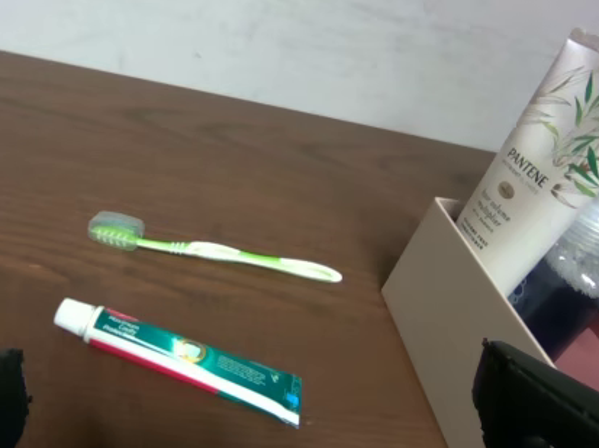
Looking at the gripper, you'd find the bottle near (575,287) off to the right in this shot.
Best lateral move for the gripper to clear the toothbrush near (116,229): right.
